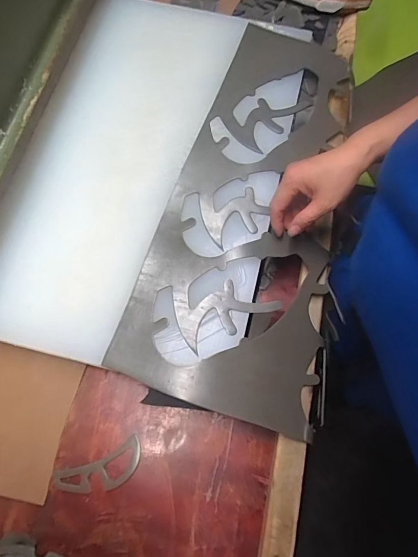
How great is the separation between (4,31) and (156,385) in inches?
22.16

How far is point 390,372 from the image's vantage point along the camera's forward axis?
0.263m

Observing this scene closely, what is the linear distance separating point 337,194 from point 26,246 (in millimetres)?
373

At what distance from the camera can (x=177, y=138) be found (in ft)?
1.766

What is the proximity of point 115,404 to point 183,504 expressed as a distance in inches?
5.39

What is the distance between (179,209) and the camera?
49.6cm

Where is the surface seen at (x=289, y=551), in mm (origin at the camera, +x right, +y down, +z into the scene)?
(84, 284, 391)

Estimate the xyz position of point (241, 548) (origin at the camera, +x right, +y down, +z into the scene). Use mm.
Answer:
(35, 295, 412)

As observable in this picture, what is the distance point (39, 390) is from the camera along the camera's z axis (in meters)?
0.465

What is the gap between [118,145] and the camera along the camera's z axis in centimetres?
52.4

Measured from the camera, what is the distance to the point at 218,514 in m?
0.420

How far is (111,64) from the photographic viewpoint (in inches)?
21.76

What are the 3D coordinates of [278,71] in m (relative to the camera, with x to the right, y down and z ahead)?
(0.107, -0.317, 0.569)

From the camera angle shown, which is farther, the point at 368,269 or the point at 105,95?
the point at 105,95

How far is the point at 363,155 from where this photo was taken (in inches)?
15.69

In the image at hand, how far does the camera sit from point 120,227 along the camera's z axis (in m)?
0.501

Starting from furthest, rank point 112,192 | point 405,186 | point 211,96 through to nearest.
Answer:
1. point 211,96
2. point 112,192
3. point 405,186

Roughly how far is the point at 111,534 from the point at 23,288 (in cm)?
29.4

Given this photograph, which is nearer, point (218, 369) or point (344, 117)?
point (218, 369)

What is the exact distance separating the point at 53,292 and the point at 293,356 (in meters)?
0.304

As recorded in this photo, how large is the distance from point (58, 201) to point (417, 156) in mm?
404

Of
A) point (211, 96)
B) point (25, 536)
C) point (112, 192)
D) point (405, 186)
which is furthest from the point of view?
point (211, 96)

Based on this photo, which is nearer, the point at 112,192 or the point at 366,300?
the point at 366,300
